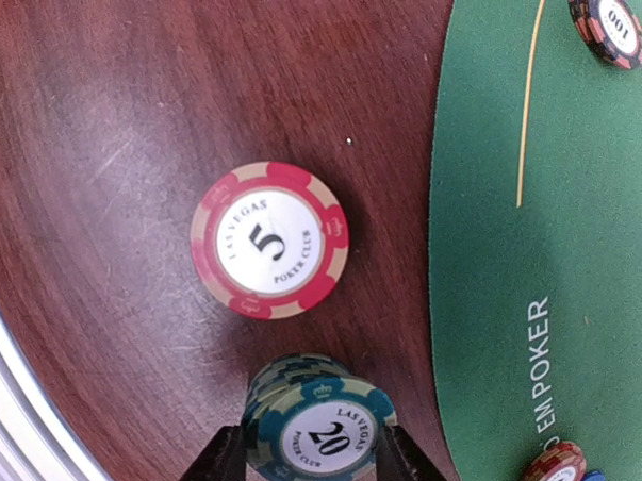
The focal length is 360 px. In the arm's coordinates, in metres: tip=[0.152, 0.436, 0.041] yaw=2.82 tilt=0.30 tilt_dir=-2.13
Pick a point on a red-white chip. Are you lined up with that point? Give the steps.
Red-white chip: pixel (269, 233)
Spot straight below the gripper: (312, 446)
Gap right in the image ≈ -0.009 m
Gap up in the image ≈ 0.059 m
Image right, in the arm's axes = (cos(yaw), sin(yaw)) = (cos(2.82), sin(2.82)) = (-0.949, 0.316)
Image up, in the arm's axes = (-sin(yaw), cos(yaw)) = (-0.316, -0.949)
Move = gap right × image right + gap up × image up = -0.009 × (-0.949, 0.316) + 0.059 × (-0.316, -0.949) = (-0.010, -0.059) m
New position = tip + move = (0.152, 0.436) + (-0.010, -0.059) = (0.142, 0.377) m
Distance to move = √((-0.010)² + (-0.059)²) = 0.060 m
Lined up (within 0.02 m)? 0.060 ≥ 0.02, so no
